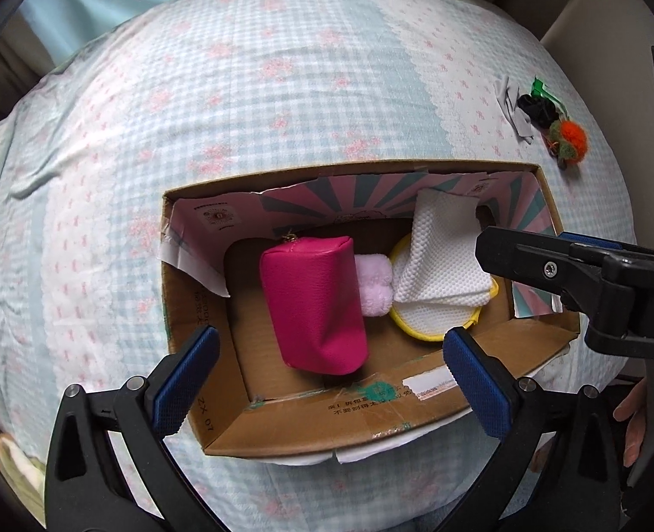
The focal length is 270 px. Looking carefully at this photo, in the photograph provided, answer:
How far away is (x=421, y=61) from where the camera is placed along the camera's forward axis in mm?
294

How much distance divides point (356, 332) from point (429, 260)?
0.088 m

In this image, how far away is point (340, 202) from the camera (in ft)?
0.662

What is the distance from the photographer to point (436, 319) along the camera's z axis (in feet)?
0.761

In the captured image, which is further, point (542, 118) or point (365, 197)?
point (542, 118)

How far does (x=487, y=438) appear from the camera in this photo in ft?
0.742

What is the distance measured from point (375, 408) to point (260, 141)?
27.6 cm

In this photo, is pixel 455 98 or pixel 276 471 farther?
pixel 455 98

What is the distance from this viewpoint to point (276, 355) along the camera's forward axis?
0.229 metres

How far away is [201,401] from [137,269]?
0.575 ft

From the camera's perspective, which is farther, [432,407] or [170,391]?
[432,407]

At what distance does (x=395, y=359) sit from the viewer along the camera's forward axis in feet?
0.776

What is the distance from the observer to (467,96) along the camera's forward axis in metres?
0.292

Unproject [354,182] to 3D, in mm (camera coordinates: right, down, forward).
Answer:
(19, -57, 176)

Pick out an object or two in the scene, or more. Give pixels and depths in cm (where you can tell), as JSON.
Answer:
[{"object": "orange-green pompom", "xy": [569, 138]}, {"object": "magenta pouch", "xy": [315, 304], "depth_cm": 18.1}, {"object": "grey cloth", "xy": [512, 109], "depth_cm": 29.3}, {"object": "open cardboard box", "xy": [315, 413], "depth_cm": 17.2}, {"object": "checked bedsheet", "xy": [247, 95], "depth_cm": 26.8}, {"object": "pale pink rolled towel", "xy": [375, 286], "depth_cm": 20.8}]

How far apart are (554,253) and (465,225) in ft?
0.583

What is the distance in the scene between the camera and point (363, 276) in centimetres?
20.7

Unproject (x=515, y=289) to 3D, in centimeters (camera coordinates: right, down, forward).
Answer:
(20.5, 2.9, 23.8)
